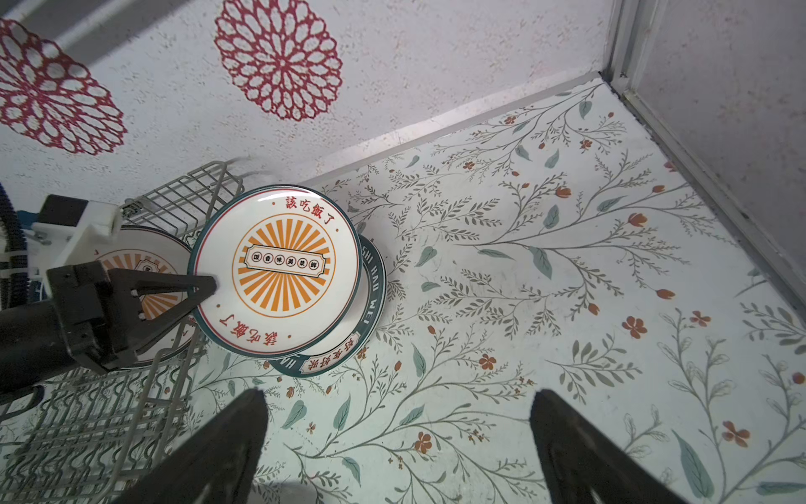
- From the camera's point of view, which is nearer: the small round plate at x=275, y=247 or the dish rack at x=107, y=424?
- The small round plate
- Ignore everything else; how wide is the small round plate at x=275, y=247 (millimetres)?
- 155 mm
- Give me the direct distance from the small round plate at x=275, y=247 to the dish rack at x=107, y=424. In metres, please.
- 0.38 m
